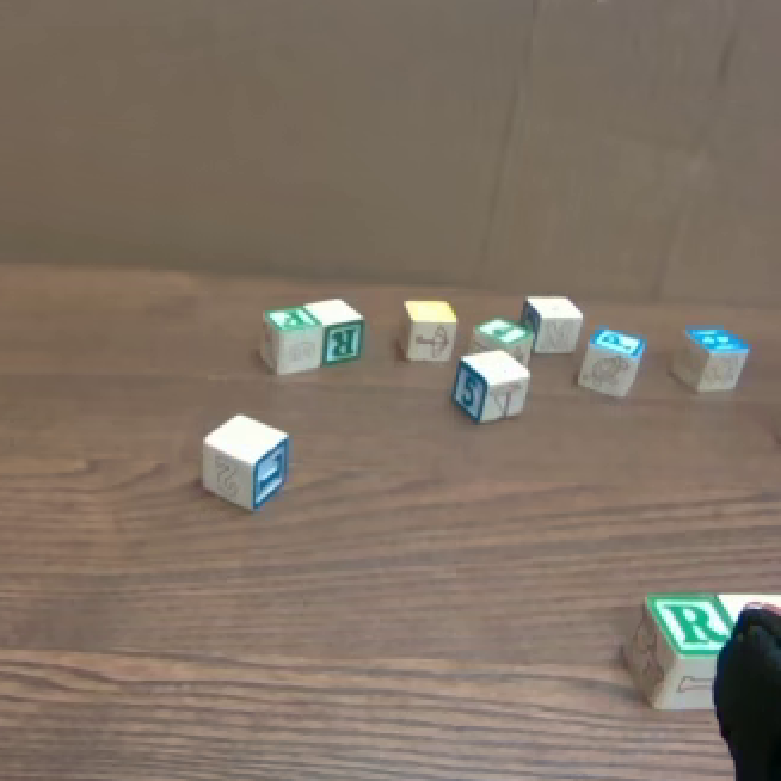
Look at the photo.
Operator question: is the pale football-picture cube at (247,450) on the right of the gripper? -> nope
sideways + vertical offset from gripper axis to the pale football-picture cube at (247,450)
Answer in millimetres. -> 27 millimetres left, 118 millimetres down
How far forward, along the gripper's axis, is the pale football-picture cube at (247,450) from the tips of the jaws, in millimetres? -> approx. 242 millimetres
